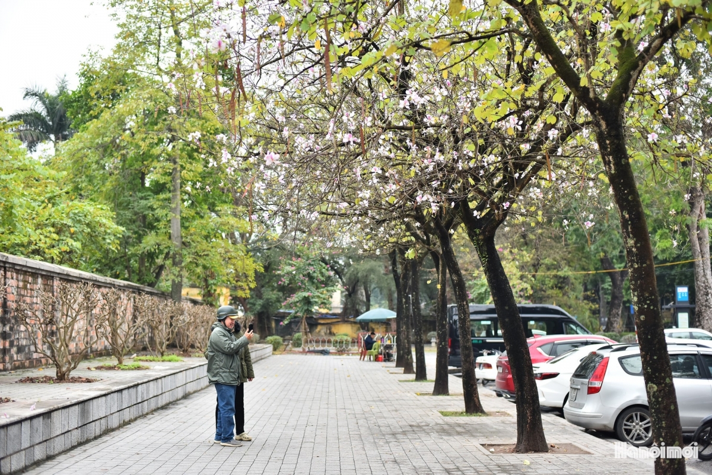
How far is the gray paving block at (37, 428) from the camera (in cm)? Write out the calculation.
Opposite edges: (38, 414), (37, 443)
Physical span ≈ 31.5 cm
Apparent span = √((38 − 37)² + (443 − 414)²) = 29 px
Focal length ≈ 710 px
Depth = focal length × physical span / apparent span = 710 × 31.5 / 29 = 771.2 cm
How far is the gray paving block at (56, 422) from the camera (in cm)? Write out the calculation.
Opposite edges: (54, 410), (55, 435)
Physical span ≈ 29.0 cm
Apparent span = √((55 − 54)² + (435 − 410)²) = 25 px
Depth = focal length × physical span / apparent span = 710 × 29.0 / 25 = 823.6 cm
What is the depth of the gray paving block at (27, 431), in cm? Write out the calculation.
Opposite edges: (28, 418), (27, 447)
Physical span ≈ 30.9 cm
Apparent span = √((28 − 27)² + (447 − 418)²) = 29 px
Depth = focal length × physical span / apparent span = 710 × 30.9 / 29 = 756.5 cm
